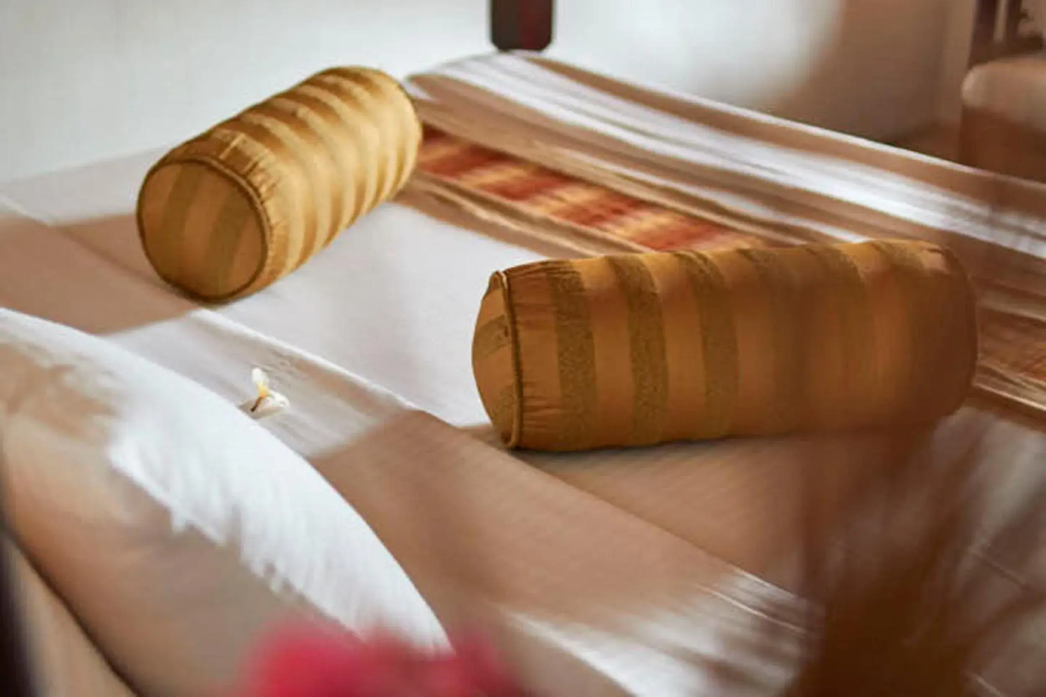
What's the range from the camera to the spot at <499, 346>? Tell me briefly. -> Its depth is about 5.2 feet.
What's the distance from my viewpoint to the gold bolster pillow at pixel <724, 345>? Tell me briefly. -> It's about 5.0 feet away.
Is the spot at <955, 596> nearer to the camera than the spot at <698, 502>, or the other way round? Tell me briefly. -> Looks like the spot at <955, 596>.
